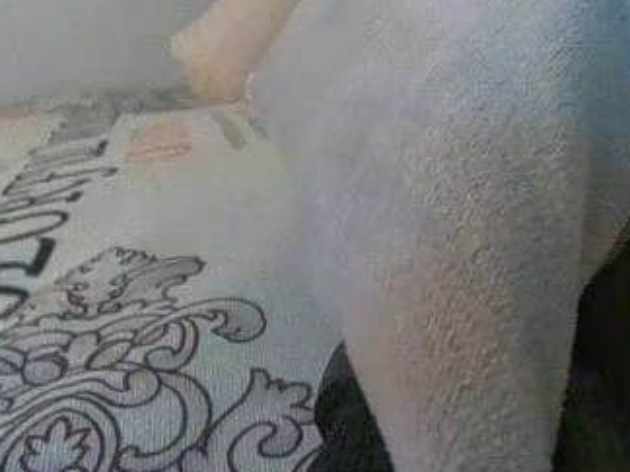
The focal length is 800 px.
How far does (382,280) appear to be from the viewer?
0.066m

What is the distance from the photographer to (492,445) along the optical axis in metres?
0.060

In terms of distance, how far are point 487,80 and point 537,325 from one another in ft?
0.088

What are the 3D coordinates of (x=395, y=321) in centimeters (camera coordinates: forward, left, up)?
(6.4, -0.7, -0.7)

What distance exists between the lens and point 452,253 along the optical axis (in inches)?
2.53

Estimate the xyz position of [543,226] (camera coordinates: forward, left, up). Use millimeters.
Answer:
(67, -20, 1)

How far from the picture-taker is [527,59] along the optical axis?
0.080m

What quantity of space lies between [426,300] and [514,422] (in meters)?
0.012

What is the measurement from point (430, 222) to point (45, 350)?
211 millimetres

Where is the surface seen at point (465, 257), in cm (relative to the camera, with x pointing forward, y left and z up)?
(6.4, -1.3, -0.2)

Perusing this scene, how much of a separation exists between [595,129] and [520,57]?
1.1cm

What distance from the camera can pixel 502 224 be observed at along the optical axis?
0.066 metres

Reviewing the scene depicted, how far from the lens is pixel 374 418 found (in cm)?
6.4

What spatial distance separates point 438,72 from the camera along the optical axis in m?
0.082

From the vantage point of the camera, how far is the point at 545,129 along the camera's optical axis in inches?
2.88

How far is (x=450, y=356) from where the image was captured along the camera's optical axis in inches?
2.44

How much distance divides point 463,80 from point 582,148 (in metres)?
0.014
